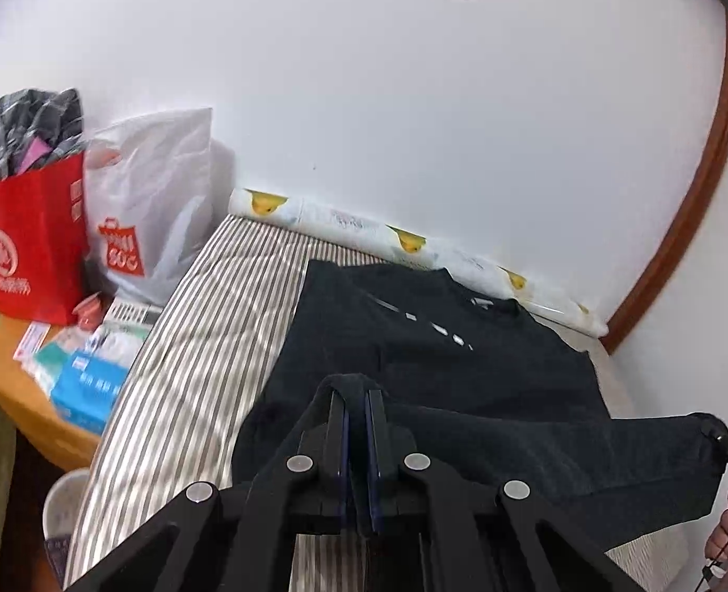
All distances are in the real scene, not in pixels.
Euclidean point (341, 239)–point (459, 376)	27.7 cm.
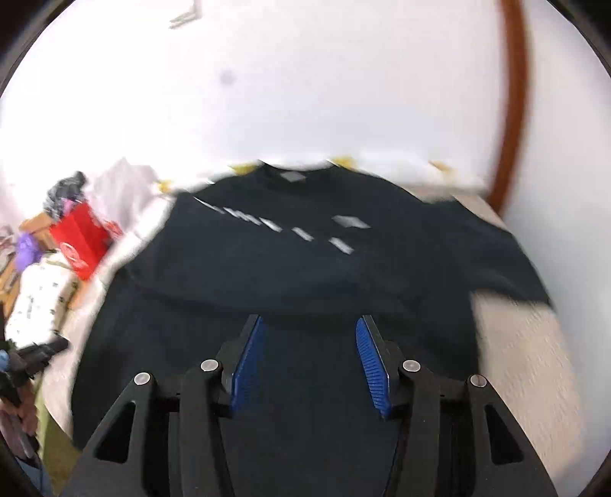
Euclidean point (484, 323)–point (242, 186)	50.4 cm.
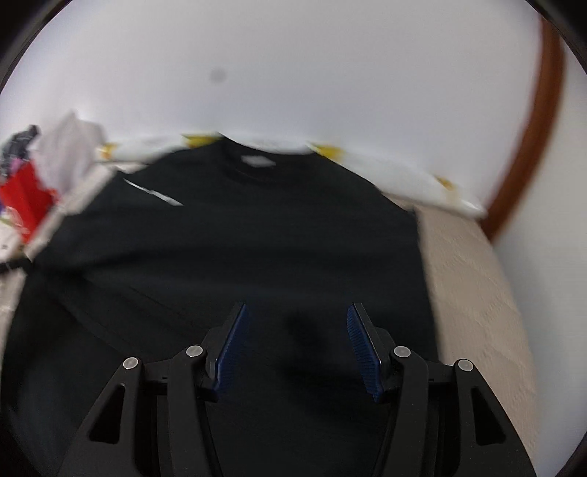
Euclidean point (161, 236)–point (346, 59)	37.4 cm.
